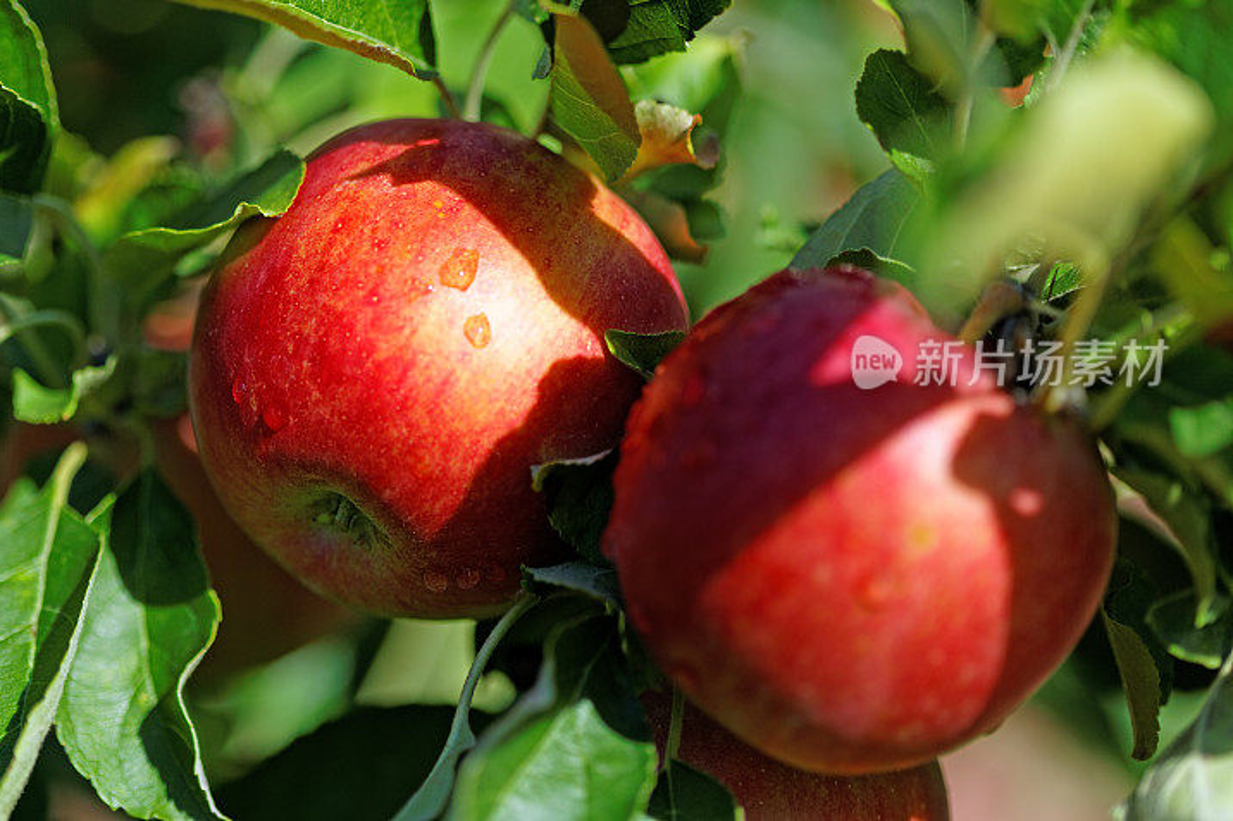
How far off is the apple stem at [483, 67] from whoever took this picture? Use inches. It's 13.4 inches away.
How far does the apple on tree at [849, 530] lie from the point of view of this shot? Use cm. Roughly 24.6 centimetres from the viewpoint.
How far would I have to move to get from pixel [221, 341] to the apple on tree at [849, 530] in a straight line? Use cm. Best guess: 10.8 centimetres.
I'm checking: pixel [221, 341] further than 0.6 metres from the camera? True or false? False
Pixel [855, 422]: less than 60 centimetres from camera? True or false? True
